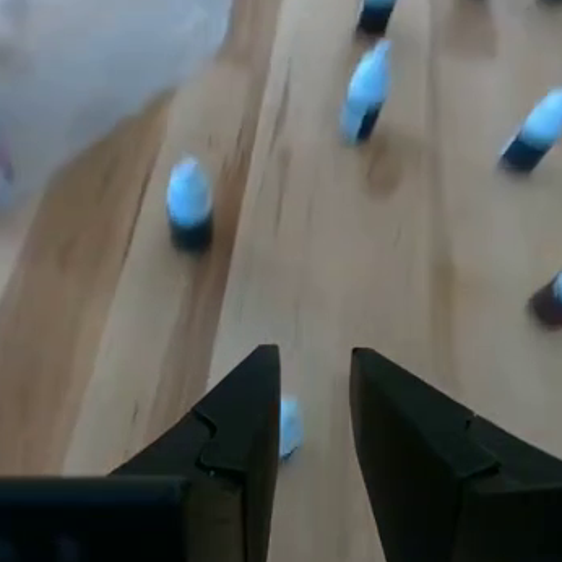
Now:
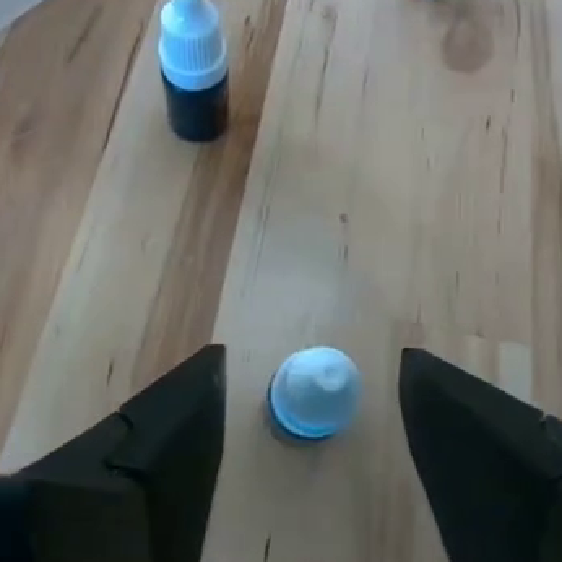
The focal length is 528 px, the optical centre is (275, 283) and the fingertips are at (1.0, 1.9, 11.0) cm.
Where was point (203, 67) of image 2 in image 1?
[197, 211]
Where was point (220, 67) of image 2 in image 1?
[207, 209]
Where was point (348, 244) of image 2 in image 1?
[300, 323]
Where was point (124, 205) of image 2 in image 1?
[140, 299]
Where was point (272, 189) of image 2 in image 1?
[245, 285]
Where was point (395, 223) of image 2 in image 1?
[333, 308]
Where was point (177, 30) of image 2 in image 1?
[182, 191]
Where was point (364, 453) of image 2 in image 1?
[315, 469]
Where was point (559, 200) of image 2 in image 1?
[449, 295]
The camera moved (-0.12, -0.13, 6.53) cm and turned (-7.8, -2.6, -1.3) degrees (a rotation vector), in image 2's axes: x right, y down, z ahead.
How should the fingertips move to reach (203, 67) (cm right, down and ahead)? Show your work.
Same point in image 1: (197, 211)
Lens distortion: small
With the camera's turn undone = (197, 211) rotated by (7.8, 2.6, 1.3) degrees = (222, 135)
Shift in y = 135 - 67 = 68 px
Pixels from centre = 135 - 283 = -148 px
Depth = (focal length * move down - pixels from centre * move ahead) / shift = (528 * (-0.13) - (-148) * 6.53) / 68 = (-68.64 - (-966.44)) / 68 = 897.8 / 68 = 13.2 cm
Right of the camera = (x - centre x) * depth / focal length = (203 - 275) * 13.2 / 528 = -1.8 cm
Down from the camera = (y - centre y) * depth / focal length = (67 - 283) * 13.2 / 528 = -5.4 cm
Offset = (right, down, depth) - fingertips = (-1.8, -5.4, 13.2) - (1.0, 1.9, 11.0) = (-2.8, -7.3, 2.2) cm
Between the fingers? no
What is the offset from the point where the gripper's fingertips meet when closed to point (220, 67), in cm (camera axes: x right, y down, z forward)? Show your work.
Same point in image 1: (207, 209)
Lens distortion: small
With the camera's turn undone = (207, 209) rotated by (7.8, 2.6, 1.3) degrees = (232, 133)
Shift in y = 133 - 67 = 66 px
Pixels from centre = 133 - 283 = -150 px
Depth = (focal length * move down - pixels from centre * move ahead) / shift = (528 * (-0.13) - (-150) * 6.53) / 66 = (-68.64 - (-979.5)) / 66 = 910.86 / 66 = 13.8 cm
Right of the camera = (x - centre x) * depth / focal length = (220 - 275) * 13.8 / 528 = -1.4 cm
Down from the camera = (y - centre y) * depth / focal length = (67 - 283) * 13.8 / 528 = -5.6 cm
Offset = (right, down, depth) - fingertips = (-1.4, -5.6, 13.8) - (1.0, 1.9, 11.0) = (-2.4, -7.5, 2.8) cm
Between the fingers? no
